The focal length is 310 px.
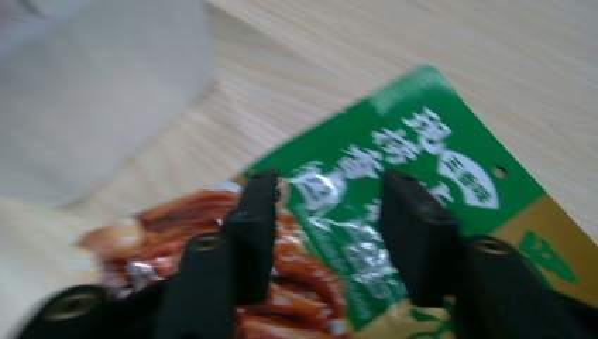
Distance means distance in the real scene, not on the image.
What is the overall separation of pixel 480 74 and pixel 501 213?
0.115m

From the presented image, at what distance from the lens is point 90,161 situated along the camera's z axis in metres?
0.168

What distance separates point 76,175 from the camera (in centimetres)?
16.6

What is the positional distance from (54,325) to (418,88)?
20.9 centimetres

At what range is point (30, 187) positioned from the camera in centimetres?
15.9

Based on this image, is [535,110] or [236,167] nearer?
[236,167]

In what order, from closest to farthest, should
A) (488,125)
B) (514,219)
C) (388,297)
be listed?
(388,297) < (514,219) < (488,125)

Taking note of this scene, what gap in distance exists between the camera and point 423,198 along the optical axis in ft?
0.269

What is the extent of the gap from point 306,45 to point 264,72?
4.3 centimetres

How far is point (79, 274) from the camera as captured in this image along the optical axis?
0.154m

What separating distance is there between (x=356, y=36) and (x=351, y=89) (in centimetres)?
5.7

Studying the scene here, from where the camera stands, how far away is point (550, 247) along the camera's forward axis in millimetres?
159

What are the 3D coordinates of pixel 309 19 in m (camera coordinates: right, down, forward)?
(0.009, -0.124, 0.253)

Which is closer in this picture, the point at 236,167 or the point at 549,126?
the point at 236,167

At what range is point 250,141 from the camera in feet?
0.635

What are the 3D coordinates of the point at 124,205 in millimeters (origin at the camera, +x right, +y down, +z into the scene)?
(-98, 20, 172)

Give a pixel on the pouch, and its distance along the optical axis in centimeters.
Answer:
(439, 141), 18.5 centimeters

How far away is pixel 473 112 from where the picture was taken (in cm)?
21.0
